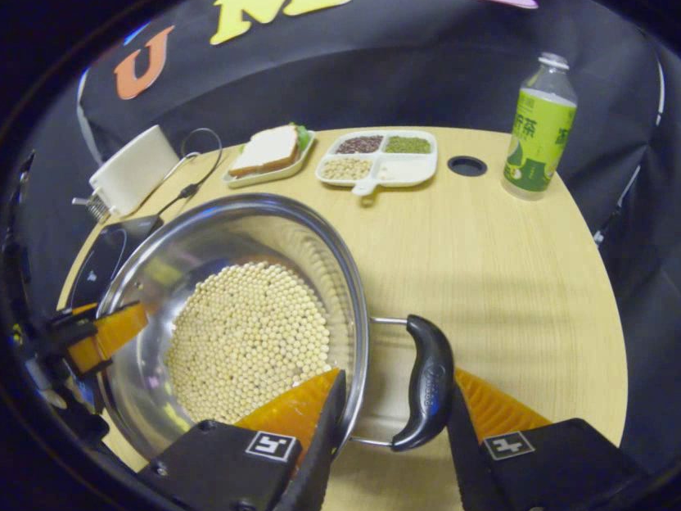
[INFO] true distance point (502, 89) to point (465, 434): 63.9 cm
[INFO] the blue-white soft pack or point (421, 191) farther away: not found
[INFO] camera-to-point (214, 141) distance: 64.3 cm
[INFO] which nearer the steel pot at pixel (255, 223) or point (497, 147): the steel pot at pixel (255, 223)
